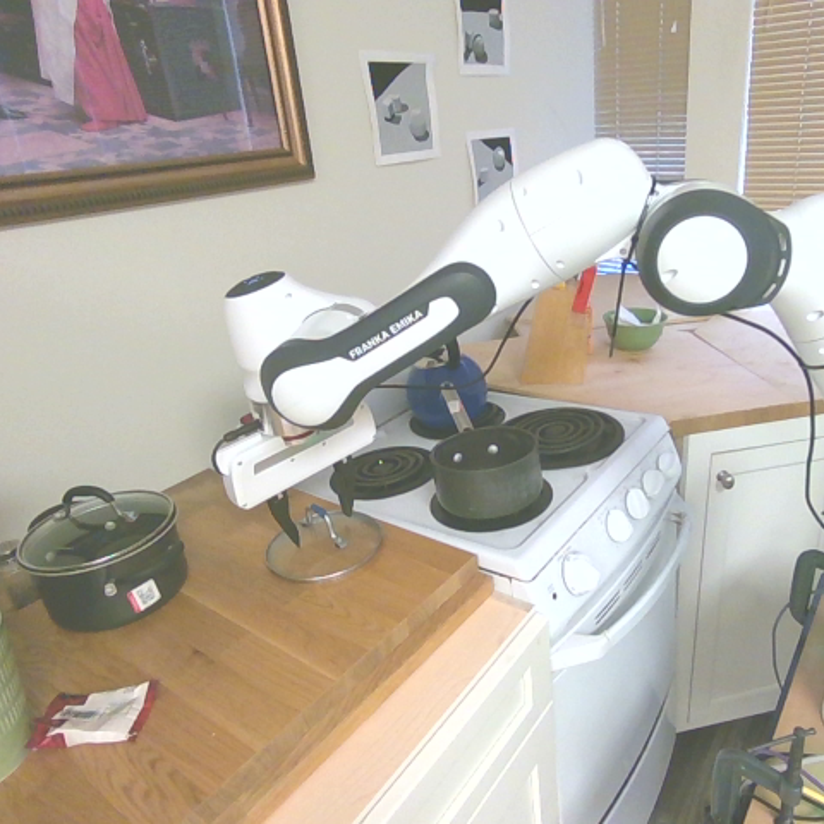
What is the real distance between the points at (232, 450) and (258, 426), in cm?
4.0
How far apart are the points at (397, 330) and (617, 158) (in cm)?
24.6
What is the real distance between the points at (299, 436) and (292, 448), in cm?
2.5
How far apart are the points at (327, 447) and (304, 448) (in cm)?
3.1
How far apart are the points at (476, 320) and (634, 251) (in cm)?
15.9
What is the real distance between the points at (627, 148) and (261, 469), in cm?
53.5
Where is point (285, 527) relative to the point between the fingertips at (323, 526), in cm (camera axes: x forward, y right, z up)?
-5.5, -3.4, 0.7
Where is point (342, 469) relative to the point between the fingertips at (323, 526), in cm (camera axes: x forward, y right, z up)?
-2.3, 3.0, 7.8
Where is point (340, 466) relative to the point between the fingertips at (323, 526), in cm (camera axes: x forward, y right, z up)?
-2.6, 2.9, 8.3
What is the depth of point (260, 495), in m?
0.816
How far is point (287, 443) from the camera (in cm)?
82.0
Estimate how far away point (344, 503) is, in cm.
93.9
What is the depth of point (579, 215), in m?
0.599
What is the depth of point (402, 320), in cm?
62.7
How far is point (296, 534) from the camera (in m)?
0.882
